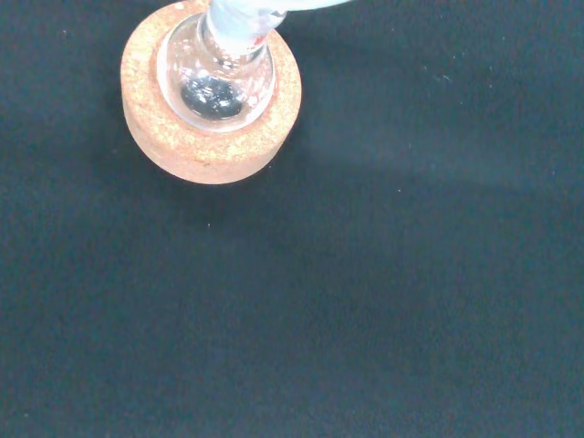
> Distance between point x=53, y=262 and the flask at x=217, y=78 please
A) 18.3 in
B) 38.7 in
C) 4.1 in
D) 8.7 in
C)
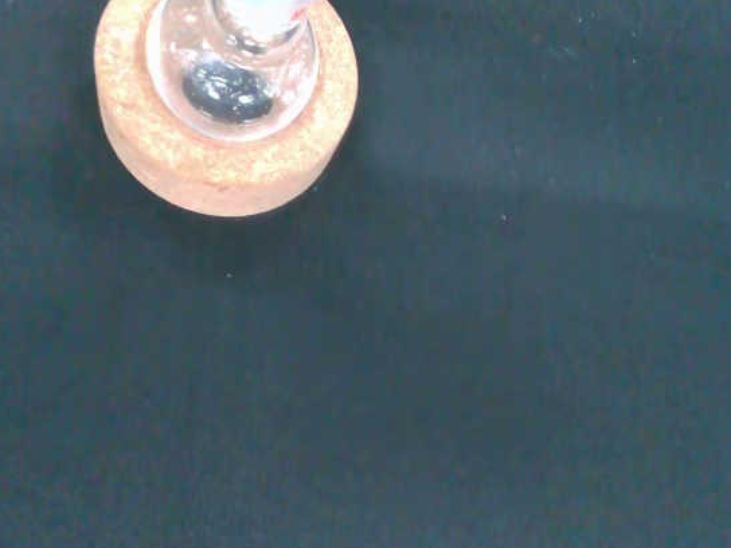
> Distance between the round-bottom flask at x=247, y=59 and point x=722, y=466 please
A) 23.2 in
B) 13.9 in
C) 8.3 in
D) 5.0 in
C)
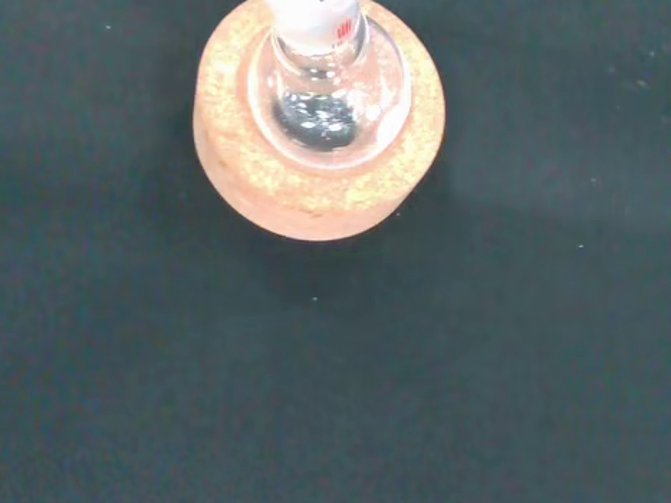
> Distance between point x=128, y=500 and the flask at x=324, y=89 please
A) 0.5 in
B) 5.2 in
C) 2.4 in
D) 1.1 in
B)
